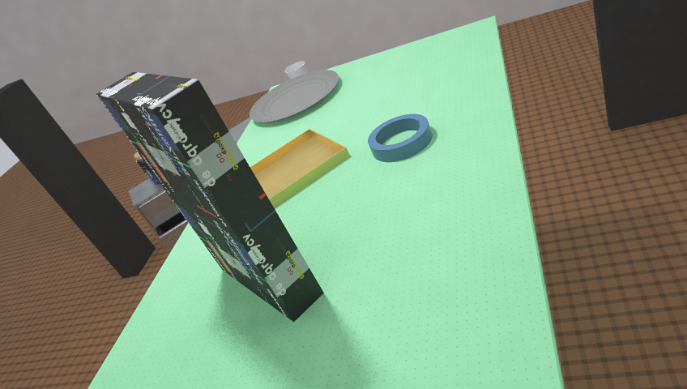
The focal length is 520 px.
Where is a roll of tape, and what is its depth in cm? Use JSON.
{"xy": [404, 147], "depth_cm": 80.1}
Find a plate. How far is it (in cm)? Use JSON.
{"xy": [294, 96], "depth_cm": 121.3}
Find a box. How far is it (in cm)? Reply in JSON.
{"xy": [212, 185], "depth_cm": 51.4}
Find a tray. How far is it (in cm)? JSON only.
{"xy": [297, 165], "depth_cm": 92.9}
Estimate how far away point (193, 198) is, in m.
0.585
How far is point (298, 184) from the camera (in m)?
0.856
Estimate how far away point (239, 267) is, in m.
0.651
